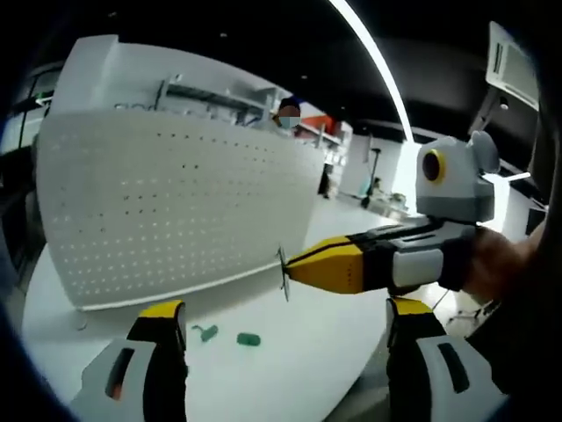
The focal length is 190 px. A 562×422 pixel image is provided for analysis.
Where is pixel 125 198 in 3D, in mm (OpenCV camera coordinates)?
(-259, -27, 223)

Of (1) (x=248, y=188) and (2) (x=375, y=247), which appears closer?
(2) (x=375, y=247)

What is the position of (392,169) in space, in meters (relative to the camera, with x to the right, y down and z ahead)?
(3.204, -1.333, 4.669)

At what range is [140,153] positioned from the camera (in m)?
0.22

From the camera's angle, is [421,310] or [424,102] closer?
[421,310]

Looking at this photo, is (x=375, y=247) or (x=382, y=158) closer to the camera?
(x=375, y=247)

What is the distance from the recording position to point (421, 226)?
0.399ft

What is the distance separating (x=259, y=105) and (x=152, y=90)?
1611mm

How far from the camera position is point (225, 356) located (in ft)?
0.80

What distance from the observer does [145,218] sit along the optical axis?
0.26 meters

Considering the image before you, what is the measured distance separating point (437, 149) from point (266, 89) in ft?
10.50

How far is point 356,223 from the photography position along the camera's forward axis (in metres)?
1.27

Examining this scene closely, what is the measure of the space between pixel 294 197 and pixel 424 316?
48.0cm

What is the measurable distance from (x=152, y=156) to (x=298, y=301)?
0.44 m

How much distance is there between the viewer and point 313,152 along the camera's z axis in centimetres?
52.5

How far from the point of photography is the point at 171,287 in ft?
1.11

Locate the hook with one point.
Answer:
(285, 280)

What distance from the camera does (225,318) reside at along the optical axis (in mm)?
331
